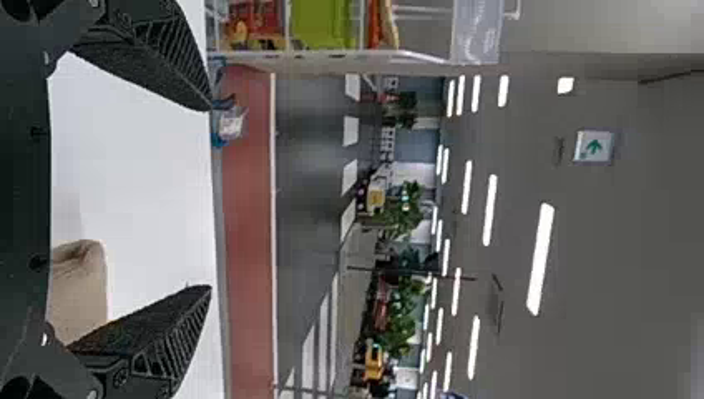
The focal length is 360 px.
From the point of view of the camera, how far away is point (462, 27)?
1454 mm

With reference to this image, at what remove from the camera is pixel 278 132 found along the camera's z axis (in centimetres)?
318.4

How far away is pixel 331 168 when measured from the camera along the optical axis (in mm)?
5415

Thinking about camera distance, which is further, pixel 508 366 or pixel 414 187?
pixel 414 187

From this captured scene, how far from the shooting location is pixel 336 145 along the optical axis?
5.71 meters

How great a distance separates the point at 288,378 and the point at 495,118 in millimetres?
5165

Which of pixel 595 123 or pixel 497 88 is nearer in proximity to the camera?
pixel 595 123

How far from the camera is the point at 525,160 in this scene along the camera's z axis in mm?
4641

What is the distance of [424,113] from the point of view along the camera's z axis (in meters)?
11.97

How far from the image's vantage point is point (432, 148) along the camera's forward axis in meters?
11.16

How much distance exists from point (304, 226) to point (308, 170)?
655 mm

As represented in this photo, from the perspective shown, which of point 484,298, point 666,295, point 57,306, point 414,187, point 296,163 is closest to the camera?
point 57,306

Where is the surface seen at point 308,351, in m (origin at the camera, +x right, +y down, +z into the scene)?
(-0.550, 1.912, 4.462)

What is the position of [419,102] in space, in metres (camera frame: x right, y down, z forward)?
(2.218, -3.166, 11.900)

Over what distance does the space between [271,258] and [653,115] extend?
2931mm

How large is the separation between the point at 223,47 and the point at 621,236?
287.5 centimetres

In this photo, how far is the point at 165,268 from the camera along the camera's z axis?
450mm

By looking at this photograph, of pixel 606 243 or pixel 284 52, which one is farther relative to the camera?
pixel 606 243

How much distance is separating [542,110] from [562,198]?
1236 mm

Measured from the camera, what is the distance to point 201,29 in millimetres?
495

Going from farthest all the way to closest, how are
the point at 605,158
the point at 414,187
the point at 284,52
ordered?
1. the point at 414,187
2. the point at 605,158
3. the point at 284,52

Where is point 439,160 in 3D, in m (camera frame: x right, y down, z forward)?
(2.663, -1.148, 11.026)

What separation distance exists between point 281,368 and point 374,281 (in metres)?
7.00
